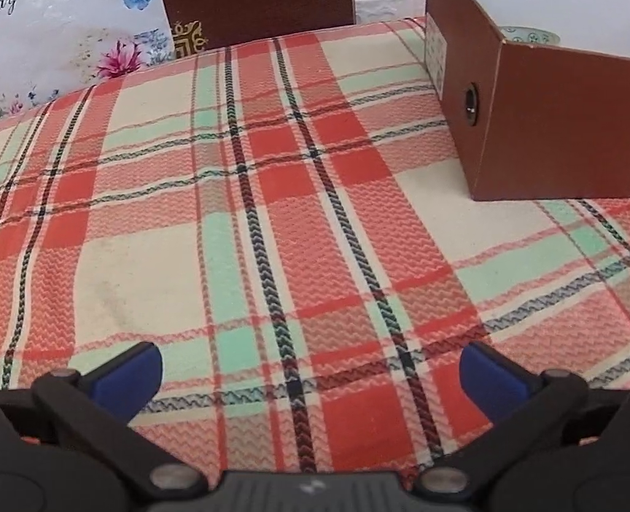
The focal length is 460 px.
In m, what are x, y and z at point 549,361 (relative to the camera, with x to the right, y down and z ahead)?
(0.106, 0.048, 0.184)

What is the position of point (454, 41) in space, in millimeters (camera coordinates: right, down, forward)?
(90, -136, 260)

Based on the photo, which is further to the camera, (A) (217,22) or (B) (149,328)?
(A) (217,22)

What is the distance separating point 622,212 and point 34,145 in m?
0.469

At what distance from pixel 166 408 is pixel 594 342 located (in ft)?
0.652

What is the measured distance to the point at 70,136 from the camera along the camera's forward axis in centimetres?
35.1

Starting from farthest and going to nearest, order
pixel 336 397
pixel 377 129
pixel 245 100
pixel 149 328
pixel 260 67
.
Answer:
pixel 260 67, pixel 245 100, pixel 377 129, pixel 149 328, pixel 336 397

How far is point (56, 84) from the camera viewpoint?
43.1 centimetres

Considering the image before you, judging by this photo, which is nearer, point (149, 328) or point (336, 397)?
point (336, 397)

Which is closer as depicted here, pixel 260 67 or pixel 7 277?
pixel 7 277

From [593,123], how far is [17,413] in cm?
27.2

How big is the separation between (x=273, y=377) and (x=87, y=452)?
12.9 cm

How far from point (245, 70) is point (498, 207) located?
0.257m

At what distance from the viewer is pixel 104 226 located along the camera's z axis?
0.272 meters

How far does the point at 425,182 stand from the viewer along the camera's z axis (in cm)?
27.4

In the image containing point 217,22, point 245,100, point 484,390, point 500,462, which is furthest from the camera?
point 217,22

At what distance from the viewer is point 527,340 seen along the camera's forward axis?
0.193 metres

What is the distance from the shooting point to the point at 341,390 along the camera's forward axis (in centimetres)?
18.9

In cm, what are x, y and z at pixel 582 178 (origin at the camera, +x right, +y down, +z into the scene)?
(16.3, -4.6, 24.2)

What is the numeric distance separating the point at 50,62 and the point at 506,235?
1.568ft

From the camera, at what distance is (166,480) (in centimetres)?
6.0

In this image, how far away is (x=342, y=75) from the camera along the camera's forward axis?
0.365 m

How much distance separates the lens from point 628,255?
0.217 metres
